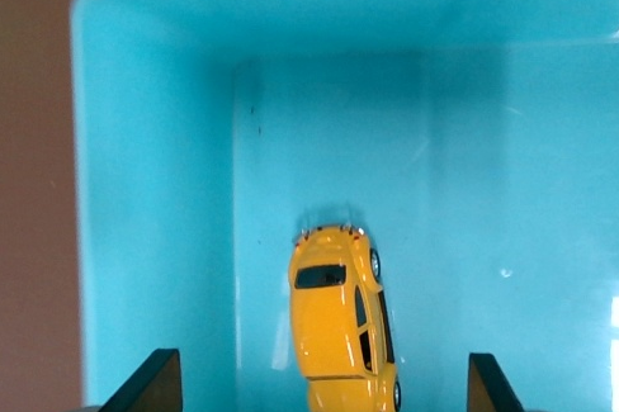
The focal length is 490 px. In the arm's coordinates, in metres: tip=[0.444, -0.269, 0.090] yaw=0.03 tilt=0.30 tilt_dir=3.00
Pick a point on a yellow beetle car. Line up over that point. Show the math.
Yellow beetle car: pixel (339, 316)
Where the gripper would land: (392, 287)
Error right in the picture: about -0.018 m
Error up in the picture: about -0.006 m
Picture right, in the arm's axes = (cos(yaw), sin(yaw)) = (cos(0.03), sin(0.03)) = (1.000, 0.030)
Picture up, in the arm's axes = (-sin(yaw), cos(yaw)) = (-0.030, 1.000)
Move = error right * picture right + error up * picture up = -0.018 * (1.000, 0.030) + (-0.006) * (-0.030, 1.000) = (-0.018, -0.007) m
New position = tip + move = (0.444, -0.269) + (-0.018, -0.007) = (0.426, -0.276) m
Length of the move = sqrt((-0.018)^2 + (-0.007)^2) = 0.019 m
Lined up before the move (within 0.02 m)? 0.019 < 0.02, so yes
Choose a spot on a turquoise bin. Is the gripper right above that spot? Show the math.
Turquoise bin: pixel (528, 107)
Where the gripper would land: (392, 287)
Error right in the picture: about 0.067 m
Error up in the picture: about 0.091 m
Picture right, in the arm's axes = (cos(yaw), sin(yaw)) = (cos(0.03), sin(0.03)) = (1.000, 0.030)
Picture up, in the arm's axes = (-sin(yaw), cos(yaw)) = (-0.030, 1.000)
Move = error right * picture right + error up * picture up = 0.067 * (1.000, 0.030) + 0.091 * (-0.030, 1.000) = (0.064, 0.093) m
New position = tip + move = (0.444, -0.269) + (0.064, 0.093) = (0.508, -0.176) m
Length of the move = sqrt(0.064^2 + 0.093^2) = 0.113 m
Lined up (within 0.02 m)? 0.113 >= 0.02, so no
